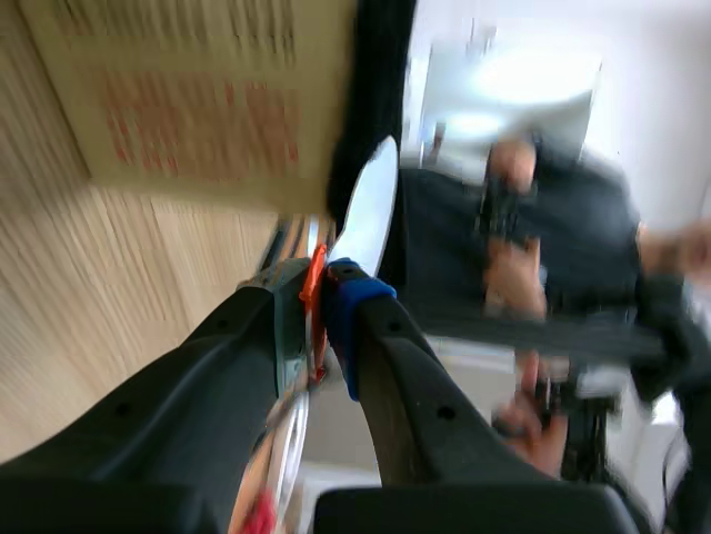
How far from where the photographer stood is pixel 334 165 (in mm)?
141

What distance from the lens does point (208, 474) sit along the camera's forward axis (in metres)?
0.07

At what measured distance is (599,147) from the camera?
243.8 cm

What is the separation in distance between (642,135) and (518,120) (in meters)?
0.71

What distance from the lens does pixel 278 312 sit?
0.10m

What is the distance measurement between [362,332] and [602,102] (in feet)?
9.24

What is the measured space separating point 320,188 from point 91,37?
0.08 m

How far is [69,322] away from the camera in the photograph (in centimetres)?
17.7

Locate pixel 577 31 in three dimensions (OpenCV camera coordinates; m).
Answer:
(1.172, -1.268, 2.339)

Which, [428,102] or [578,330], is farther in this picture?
[428,102]

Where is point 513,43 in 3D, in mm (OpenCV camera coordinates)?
(845, -1227, 2398)

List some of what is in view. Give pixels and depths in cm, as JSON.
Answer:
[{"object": "thin white disc", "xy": [373, 206], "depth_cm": 16.0}]

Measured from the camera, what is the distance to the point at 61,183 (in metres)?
0.16

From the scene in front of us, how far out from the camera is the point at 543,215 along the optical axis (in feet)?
3.29

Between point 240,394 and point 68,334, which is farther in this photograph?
point 68,334

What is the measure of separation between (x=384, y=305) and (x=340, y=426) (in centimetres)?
288.6

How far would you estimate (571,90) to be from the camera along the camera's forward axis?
2550 mm
